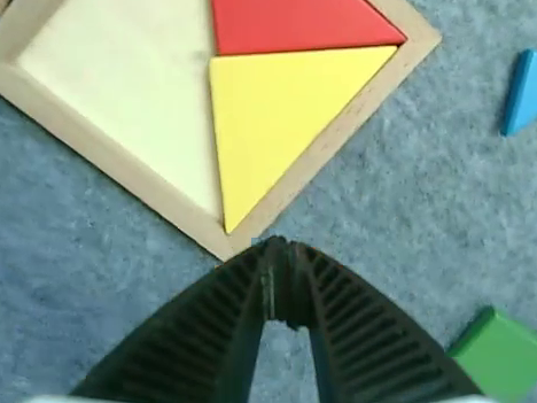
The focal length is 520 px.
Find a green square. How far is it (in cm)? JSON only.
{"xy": [504, 356], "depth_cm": 21.1}
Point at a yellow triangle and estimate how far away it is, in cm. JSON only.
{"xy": [274, 100], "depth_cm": 18.5}
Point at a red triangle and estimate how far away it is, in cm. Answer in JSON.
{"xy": [279, 0], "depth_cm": 17.9}
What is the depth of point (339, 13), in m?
0.181
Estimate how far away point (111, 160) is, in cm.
18.8
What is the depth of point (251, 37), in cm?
18.0
